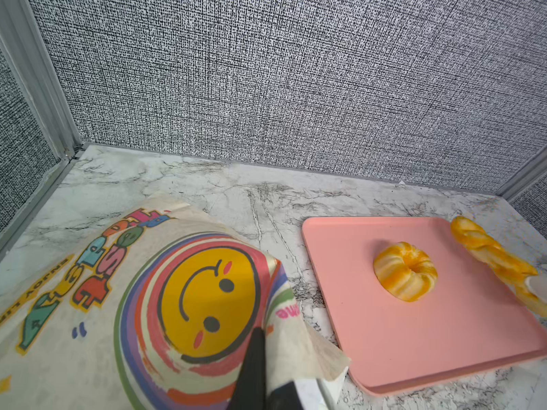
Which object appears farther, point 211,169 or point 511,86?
point 511,86

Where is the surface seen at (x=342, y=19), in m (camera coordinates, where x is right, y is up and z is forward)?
(0.120, 0.307, 0.419)

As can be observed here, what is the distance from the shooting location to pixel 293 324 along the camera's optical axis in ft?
0.291

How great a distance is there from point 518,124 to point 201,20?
771 mm

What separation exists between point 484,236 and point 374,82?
0.346 meters

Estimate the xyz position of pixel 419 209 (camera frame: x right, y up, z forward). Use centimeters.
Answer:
(35.5, -1.1, 57.7)

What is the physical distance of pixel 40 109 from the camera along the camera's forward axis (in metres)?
0.414

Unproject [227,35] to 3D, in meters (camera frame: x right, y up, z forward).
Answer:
(-0.082, 0.282, 0.411)

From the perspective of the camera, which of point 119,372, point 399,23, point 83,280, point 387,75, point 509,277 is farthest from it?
point 387,75

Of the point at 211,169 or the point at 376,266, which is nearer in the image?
the point at 376,266

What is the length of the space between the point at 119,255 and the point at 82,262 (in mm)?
43

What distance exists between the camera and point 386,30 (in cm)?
43.9

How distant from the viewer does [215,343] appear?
0.111m

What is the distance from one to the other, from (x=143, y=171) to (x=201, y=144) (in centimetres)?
14.4

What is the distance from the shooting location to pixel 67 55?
0.396 m

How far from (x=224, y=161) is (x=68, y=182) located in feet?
0.955

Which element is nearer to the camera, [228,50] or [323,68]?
[228,50]

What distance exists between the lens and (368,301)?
36.9cm

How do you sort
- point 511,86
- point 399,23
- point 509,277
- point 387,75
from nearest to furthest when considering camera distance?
1. point 509,277
2. point 399,23
3. point 387,75
4. point 511,86

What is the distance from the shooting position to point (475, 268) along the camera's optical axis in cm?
47.5

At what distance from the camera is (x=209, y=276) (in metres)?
0.132

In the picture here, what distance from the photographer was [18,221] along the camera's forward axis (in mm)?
373
